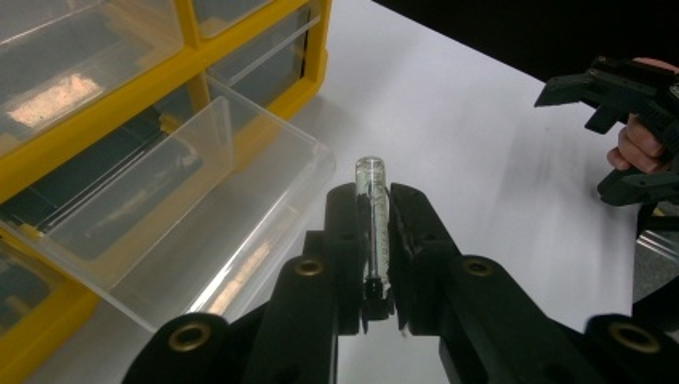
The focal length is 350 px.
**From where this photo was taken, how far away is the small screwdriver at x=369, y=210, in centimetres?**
Roughly 9.2cm

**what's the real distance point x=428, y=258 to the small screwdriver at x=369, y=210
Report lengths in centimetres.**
Roughly 2.4cm

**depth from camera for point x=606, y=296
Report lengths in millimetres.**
Roughly 291mm

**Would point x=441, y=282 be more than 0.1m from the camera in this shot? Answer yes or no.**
No

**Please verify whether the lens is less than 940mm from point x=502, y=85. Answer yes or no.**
Yes

